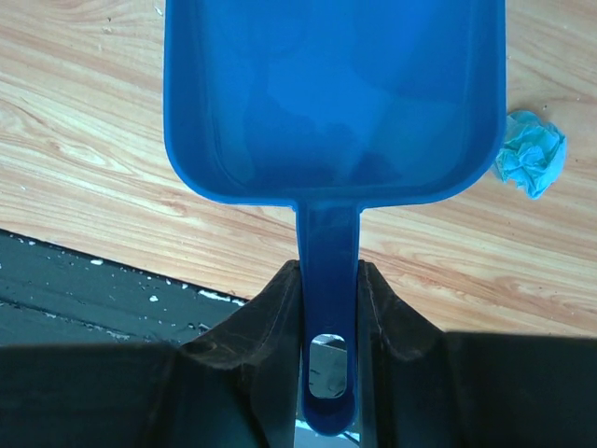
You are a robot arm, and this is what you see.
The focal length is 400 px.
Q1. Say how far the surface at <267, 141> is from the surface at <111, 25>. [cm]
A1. 10.3

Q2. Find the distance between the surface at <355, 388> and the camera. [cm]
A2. 12.2

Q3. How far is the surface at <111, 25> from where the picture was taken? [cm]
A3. 18.9

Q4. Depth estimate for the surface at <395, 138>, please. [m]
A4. 0.146

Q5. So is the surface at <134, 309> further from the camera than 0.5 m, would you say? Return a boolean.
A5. false

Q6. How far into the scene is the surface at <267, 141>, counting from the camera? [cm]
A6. 15.1

